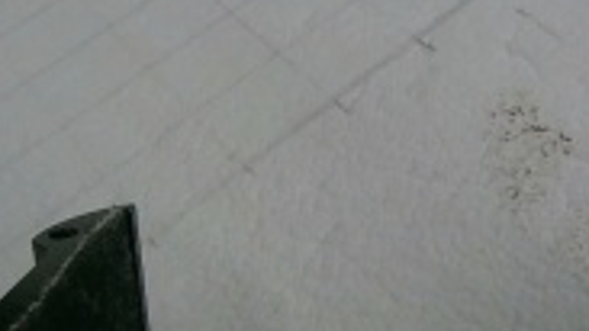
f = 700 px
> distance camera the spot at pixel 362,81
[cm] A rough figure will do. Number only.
15
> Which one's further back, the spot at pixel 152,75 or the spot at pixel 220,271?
spot at pixel 152,75
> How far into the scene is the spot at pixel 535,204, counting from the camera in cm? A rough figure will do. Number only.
13
